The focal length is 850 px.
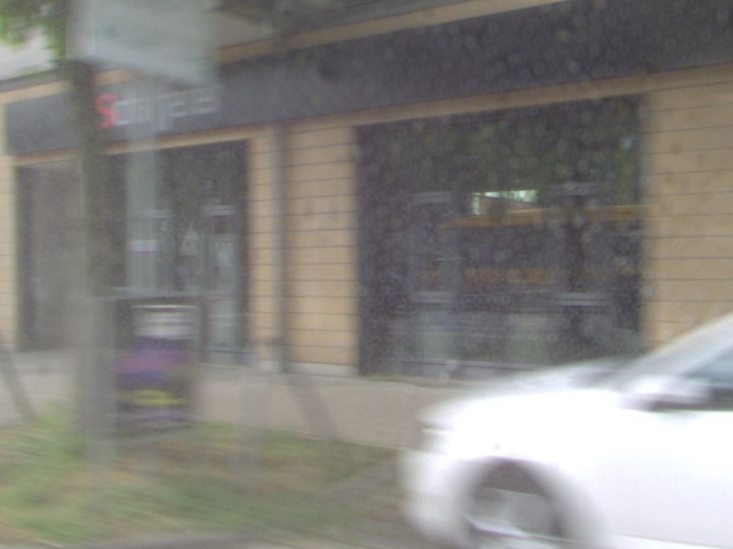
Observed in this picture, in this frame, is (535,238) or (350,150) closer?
(350,150)

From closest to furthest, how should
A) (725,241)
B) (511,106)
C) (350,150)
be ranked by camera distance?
(725,241)
(511,106)
(350,150)

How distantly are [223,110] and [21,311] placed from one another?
5.60m

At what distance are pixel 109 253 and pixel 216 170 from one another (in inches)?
366

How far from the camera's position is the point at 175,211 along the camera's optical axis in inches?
503

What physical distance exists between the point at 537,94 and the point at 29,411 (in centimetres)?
580

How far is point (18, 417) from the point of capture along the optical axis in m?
8.31

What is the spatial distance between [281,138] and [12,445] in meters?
5.62

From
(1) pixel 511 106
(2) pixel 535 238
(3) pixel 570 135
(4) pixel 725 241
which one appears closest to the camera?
(4) pixel 725 241

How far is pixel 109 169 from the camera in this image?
6394 mm

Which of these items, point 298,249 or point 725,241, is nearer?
point 725,241

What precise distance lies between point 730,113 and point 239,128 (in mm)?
6316

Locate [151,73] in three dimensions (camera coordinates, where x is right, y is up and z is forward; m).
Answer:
(-1.35, 1.22, 5.51)

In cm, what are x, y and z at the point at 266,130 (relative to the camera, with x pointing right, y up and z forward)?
(-128, 180, 1123)

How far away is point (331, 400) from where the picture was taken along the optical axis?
8.83 m

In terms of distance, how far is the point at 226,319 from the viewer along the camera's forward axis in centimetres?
1395

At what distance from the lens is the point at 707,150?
26.1 ft

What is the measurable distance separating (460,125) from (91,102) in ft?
16.0

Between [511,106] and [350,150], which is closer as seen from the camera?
[511,106]

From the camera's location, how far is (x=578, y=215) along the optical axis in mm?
17625

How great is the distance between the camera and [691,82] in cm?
804

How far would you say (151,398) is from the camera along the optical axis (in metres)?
5.40

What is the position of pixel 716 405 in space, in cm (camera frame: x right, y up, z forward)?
(141, -51, 332)
